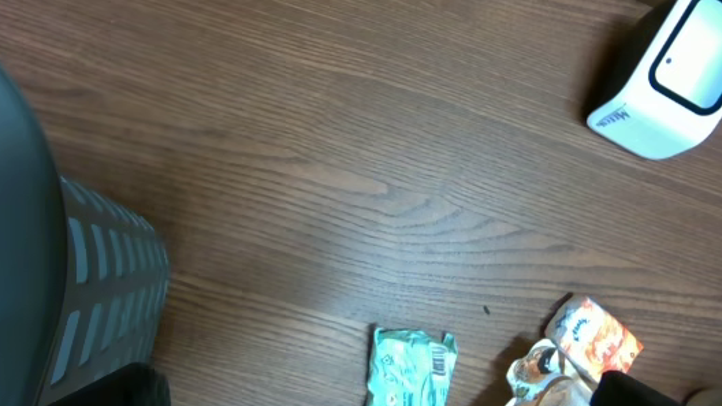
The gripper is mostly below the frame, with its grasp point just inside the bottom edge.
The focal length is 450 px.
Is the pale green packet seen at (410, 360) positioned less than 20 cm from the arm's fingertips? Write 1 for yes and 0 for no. 0
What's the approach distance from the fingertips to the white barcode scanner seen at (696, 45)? about 12.6 in
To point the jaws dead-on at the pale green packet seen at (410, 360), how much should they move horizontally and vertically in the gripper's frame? right 1.2 in, then down 7.2 in
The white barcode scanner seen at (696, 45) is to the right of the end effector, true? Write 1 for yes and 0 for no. 1
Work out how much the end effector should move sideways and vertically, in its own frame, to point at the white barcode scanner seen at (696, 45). right 10.3 in, then up 2.1 in
